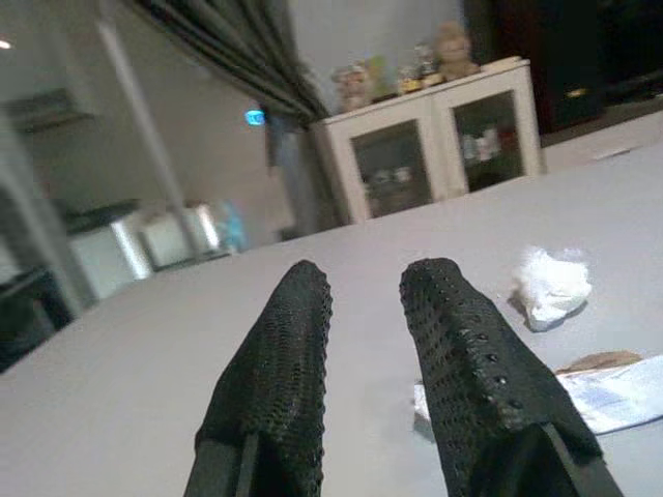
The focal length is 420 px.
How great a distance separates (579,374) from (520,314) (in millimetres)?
95

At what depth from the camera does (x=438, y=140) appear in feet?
4.109

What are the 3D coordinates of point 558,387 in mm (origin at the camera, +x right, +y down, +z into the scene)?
(33, 21, 61)

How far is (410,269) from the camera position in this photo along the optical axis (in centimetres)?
10.1

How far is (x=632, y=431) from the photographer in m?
0.199

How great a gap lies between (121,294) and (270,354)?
0.806 meters

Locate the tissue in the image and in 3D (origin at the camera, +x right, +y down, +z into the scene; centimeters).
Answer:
(554, 285), at (15.3, 2.8, 29.3)

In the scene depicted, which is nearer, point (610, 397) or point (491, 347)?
point (491, 347)

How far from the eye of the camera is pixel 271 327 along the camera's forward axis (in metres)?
0.072

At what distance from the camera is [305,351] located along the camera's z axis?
6.8cm

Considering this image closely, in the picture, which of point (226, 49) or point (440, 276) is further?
point (226, 49)

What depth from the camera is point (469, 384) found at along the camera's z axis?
0.204ft

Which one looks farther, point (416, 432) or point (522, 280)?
point (522, 280)

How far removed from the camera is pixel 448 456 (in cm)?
7.2

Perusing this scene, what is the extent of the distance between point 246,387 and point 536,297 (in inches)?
11.07

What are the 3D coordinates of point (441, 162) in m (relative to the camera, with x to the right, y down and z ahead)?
(0.319, -0.255, 1.271)

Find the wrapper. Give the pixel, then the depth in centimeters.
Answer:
[611, 388], 21.2 centimeters

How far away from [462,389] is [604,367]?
21.0cm

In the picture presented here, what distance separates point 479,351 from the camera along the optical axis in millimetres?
64
